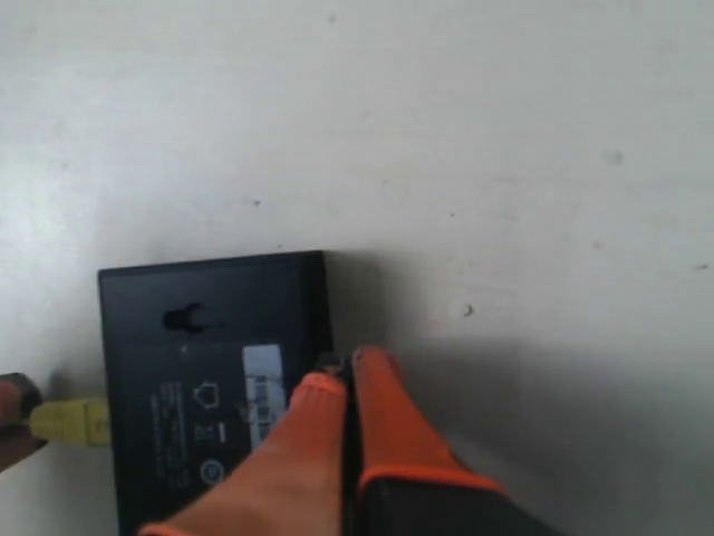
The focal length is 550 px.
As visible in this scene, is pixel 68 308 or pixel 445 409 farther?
pixel 68 308

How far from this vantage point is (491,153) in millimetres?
135

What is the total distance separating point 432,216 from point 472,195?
0.036ft

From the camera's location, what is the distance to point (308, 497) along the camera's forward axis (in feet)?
0.21

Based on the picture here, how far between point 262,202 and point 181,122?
0.04 m

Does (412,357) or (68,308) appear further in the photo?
(68,308)

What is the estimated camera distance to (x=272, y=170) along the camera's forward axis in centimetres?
15.1

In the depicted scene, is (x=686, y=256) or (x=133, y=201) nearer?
(x=686, y=256)

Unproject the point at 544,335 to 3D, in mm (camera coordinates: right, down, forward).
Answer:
(45, 22, 132)

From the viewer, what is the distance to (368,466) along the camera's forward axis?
0.248ft

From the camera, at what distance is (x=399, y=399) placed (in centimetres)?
9.5

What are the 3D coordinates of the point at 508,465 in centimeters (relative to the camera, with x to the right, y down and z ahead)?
(3.7, 5.4, 13.5)

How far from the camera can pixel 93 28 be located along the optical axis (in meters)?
0.17

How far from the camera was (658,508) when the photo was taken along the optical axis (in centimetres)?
12.6

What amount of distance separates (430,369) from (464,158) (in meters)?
0.05

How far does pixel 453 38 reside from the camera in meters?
0.14

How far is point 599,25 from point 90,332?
0.16 m

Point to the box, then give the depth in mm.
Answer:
(211, 369), 125 mm
